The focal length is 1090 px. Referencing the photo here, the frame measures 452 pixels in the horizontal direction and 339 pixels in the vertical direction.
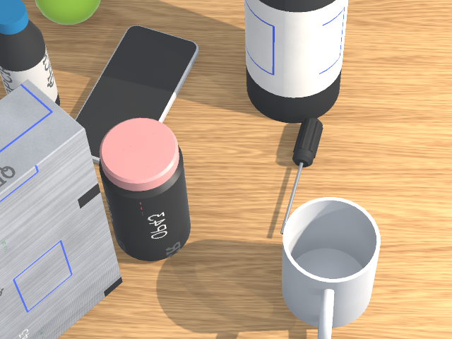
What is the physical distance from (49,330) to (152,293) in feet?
0.307

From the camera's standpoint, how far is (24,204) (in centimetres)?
72.9

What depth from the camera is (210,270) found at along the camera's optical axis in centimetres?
92.2

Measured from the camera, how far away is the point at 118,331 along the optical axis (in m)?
0.894

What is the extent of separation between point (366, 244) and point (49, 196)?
0.897 feet

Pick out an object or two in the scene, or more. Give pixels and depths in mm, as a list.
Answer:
- jar [145,188]: 829 mm
- phone [136,82]: 1022 mm

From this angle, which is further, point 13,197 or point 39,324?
point 39,324

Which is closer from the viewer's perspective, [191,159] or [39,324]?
[39,324]

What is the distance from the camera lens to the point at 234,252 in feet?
3.053

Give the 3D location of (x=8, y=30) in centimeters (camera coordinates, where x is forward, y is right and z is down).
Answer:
(90.9, -18.2, -11.6)

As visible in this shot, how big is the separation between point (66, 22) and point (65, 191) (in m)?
0.335

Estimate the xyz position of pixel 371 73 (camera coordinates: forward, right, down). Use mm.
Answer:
(1030, 138, -91)

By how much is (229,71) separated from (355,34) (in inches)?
5.09

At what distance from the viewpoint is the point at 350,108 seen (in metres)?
1.008

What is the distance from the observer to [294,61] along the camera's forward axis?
92.4 cm

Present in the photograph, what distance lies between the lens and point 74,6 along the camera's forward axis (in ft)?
3.386

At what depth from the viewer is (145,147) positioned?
83.6 centimetres

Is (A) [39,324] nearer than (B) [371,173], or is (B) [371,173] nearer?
(A) [39,324]
